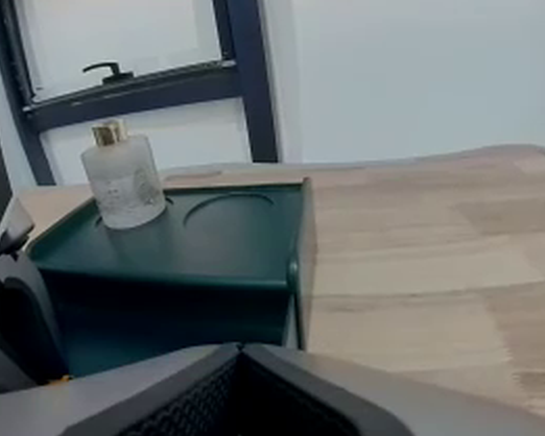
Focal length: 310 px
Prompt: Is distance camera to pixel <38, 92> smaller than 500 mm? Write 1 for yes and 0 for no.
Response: 0

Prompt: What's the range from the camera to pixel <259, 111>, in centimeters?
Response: approximately 77.8 cm

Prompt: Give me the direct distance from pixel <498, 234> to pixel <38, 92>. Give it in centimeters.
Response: approximately 129.1 cm

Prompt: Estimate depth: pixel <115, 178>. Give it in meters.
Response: approximately 0.253 m

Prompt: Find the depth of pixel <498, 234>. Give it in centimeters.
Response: approximately 30.1 cm

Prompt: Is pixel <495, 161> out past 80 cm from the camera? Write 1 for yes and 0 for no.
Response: 0

